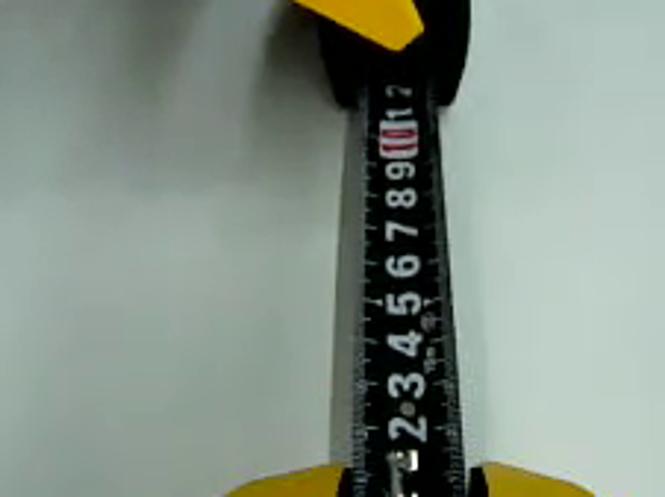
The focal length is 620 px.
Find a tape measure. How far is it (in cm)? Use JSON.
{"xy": [410, 424], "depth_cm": 11.5}
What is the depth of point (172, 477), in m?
0.129
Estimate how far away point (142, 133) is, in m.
0.198
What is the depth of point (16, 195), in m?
0.182
